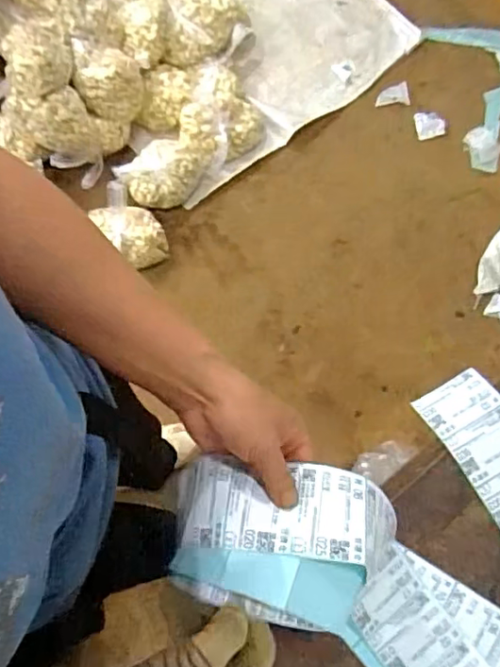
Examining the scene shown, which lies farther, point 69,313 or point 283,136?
point 283,136

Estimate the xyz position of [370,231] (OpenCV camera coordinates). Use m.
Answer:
(0.296, -0.248, 1.404)

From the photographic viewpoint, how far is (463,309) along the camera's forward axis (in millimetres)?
1348

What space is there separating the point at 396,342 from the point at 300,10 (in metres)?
0.97

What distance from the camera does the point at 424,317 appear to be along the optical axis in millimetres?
1346

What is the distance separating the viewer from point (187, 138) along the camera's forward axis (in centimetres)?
140.0

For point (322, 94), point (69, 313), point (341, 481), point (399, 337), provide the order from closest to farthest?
1. point (69, 313)
2. point (341, 481)
3. point (399, 337)
4. point (322, 94)

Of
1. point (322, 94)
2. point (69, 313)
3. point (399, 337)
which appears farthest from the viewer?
point (322, 94)

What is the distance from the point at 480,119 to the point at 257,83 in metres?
0.58

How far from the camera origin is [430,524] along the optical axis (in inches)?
19.87

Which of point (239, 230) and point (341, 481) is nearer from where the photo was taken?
point (341, 481)

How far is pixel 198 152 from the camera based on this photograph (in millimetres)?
1374

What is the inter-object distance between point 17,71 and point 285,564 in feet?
4.14

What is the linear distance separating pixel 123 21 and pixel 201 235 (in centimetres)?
54.3

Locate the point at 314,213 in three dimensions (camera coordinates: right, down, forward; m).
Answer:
(0.159, -0.294, 1.403)

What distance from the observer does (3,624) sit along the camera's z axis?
0.818ft

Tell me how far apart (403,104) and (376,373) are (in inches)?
27.93

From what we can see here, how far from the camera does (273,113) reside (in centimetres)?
143.9

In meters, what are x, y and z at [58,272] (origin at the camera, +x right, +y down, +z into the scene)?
(-0.122, -0.038, 0.364)

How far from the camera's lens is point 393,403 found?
129.0 centimetres

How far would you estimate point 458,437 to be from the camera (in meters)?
0.52

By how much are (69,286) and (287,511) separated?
0.22m

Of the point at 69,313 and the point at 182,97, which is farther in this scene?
the point at 182,97
